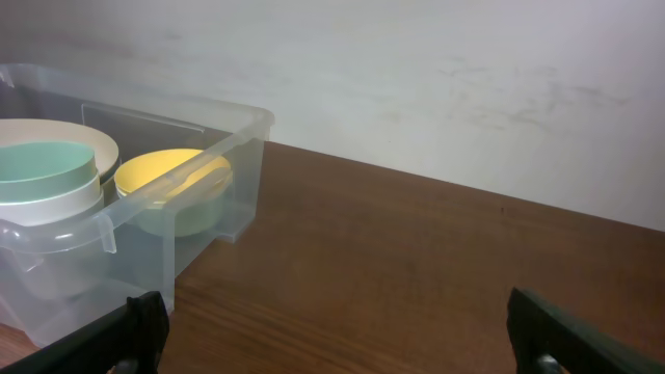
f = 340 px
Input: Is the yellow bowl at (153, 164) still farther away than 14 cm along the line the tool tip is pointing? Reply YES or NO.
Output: YES
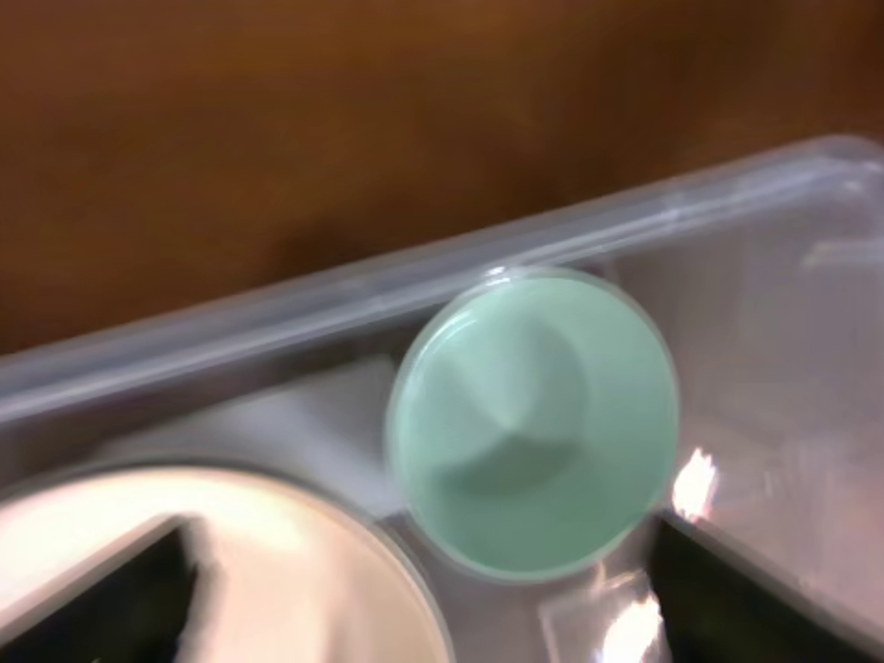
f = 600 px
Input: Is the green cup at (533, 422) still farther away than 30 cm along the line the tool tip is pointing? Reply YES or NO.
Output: NO
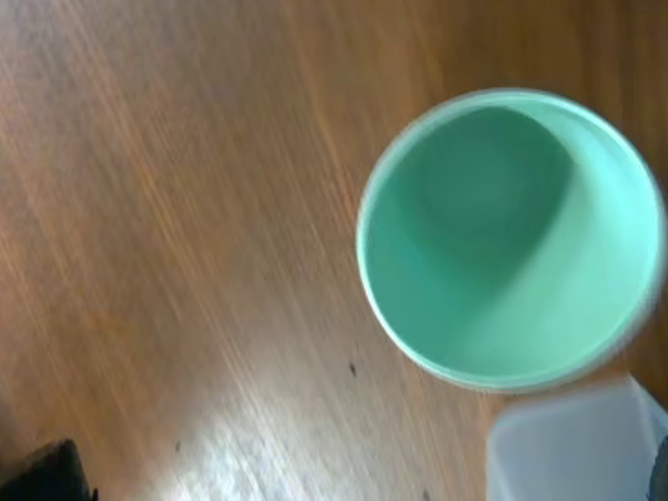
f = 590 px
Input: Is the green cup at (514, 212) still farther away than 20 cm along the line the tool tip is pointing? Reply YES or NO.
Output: NO
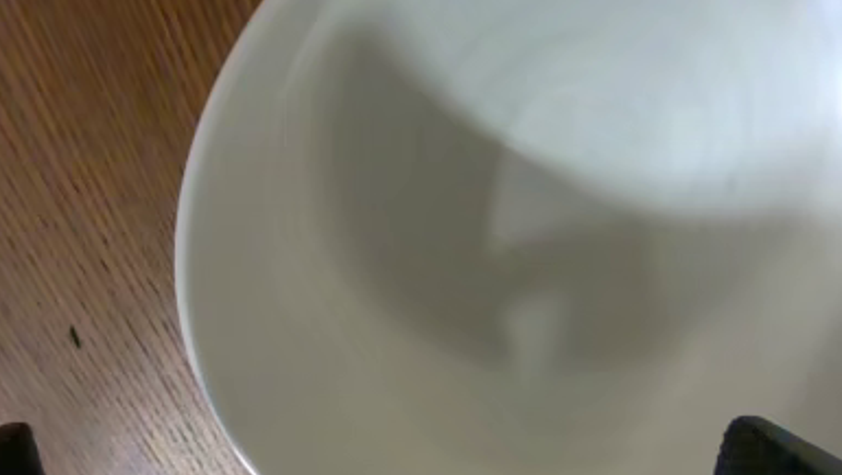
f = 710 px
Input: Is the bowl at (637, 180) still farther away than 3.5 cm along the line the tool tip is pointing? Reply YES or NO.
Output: YES
